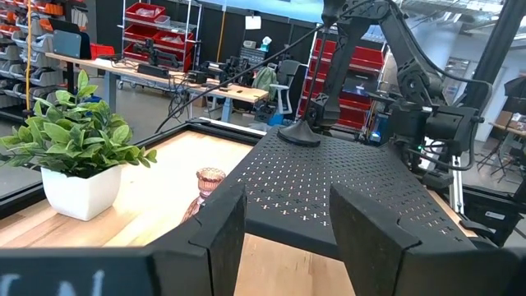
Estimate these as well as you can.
Side offset from my fingertips to the potted plant? Use mm. Roughly is fine. Format: JSON Positive means right.

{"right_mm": -224}

How far forward must the end effector still travel before its fingertips draw level with the potted plant? Use mm. Roughly is fine. Format: JSON

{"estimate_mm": 184}

